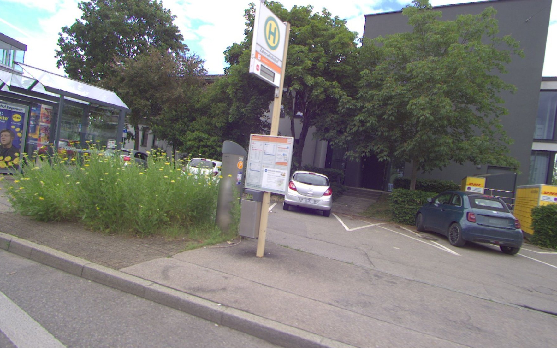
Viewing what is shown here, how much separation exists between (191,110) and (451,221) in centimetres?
1576

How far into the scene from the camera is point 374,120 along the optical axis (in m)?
12.0

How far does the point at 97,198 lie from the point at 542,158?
22974 mm

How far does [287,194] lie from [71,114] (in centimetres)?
2800

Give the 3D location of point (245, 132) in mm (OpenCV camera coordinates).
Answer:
(-1964, -2399, 18983)

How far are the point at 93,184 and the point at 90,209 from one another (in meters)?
0.42

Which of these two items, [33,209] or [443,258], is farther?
[443,258]

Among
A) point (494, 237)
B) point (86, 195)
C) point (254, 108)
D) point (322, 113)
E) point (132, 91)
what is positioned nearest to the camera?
point (86, 195)

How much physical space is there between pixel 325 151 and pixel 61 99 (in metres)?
16.5

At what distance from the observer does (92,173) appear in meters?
5.25

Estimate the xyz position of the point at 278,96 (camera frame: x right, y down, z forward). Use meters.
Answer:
(0.00, -1.14, 4.76)

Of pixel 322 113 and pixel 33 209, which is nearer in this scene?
pixel 33 209

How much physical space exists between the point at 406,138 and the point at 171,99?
49.1ft

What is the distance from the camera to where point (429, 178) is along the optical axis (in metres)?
17.9

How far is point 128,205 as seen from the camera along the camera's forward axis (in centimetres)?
520

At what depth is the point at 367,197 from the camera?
1731 cm

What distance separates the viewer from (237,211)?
558 cm

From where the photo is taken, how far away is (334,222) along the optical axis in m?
9.80

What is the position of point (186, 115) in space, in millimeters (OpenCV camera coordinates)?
(-5599, -3467, 19191)

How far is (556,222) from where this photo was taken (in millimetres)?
10361

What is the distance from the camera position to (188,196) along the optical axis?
18.4 feet

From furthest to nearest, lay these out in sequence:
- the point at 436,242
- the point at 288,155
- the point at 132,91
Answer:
the point at 132,91, the point at 436,242, the point at 288,155

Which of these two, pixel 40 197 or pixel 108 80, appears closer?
pixel 40 197
